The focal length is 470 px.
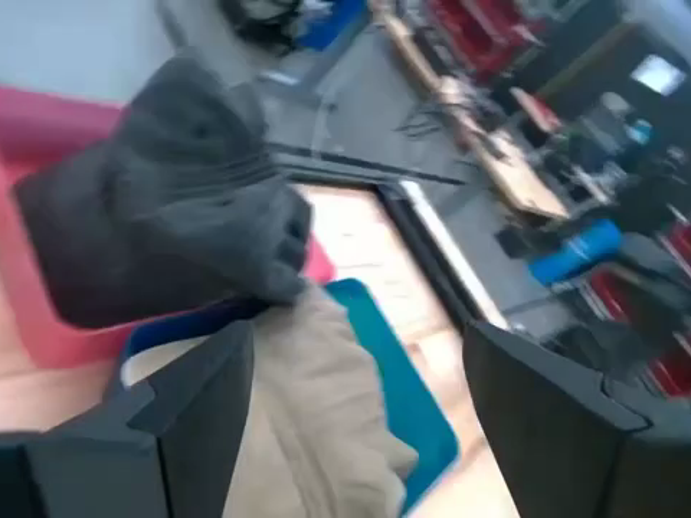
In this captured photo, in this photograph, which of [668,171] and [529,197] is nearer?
[529,197]

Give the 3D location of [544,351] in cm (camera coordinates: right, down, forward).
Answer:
(3.6, 1.7, 8.7)

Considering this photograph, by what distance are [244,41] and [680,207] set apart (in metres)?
3.82

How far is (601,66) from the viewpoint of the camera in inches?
172.66

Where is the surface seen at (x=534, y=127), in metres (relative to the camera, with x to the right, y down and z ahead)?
(1.865, -1.303, 4.724)

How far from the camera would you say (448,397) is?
0.57 metres

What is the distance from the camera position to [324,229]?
0.60 m

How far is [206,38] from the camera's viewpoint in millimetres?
2697

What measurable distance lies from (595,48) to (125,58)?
13.669 feet

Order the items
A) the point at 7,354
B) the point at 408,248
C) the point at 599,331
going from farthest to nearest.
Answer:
1. the point at 408,248
2. the point at 599,331
3. the point at 7,354

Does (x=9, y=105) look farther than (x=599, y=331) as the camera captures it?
No

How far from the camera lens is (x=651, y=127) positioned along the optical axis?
421.7 cm

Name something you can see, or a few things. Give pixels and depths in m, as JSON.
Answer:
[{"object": "beige hat", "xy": [330, 417], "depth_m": 0.257}, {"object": "grey hat", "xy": [173, 193], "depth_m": 0.294}]

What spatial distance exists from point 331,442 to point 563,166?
4.77 m

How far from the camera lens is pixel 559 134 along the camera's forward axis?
14.971ft

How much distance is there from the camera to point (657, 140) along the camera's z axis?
4.20 meters

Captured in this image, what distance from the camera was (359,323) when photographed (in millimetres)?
456

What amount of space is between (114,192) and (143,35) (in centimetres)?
239.8
